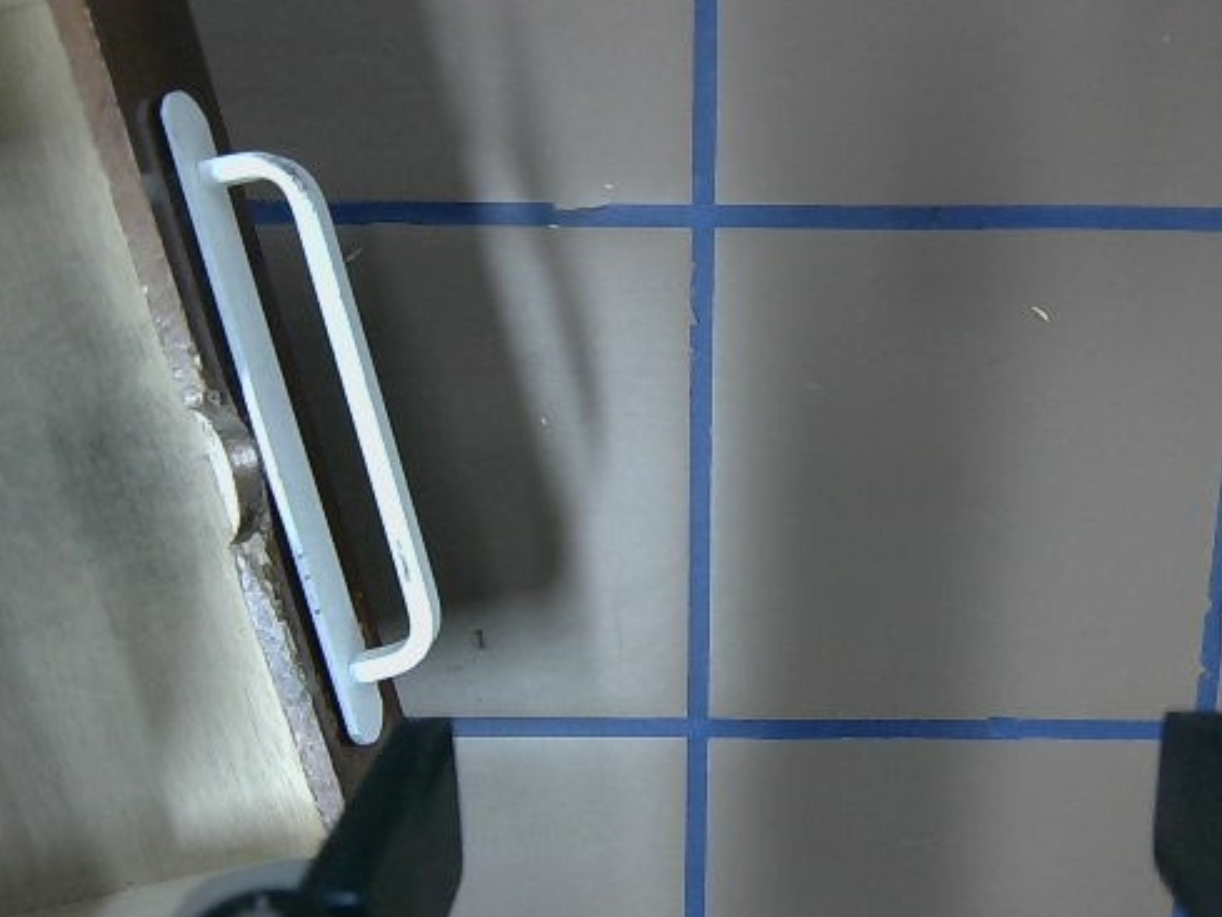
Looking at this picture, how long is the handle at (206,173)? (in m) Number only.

0.174

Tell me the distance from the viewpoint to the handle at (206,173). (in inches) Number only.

14.0

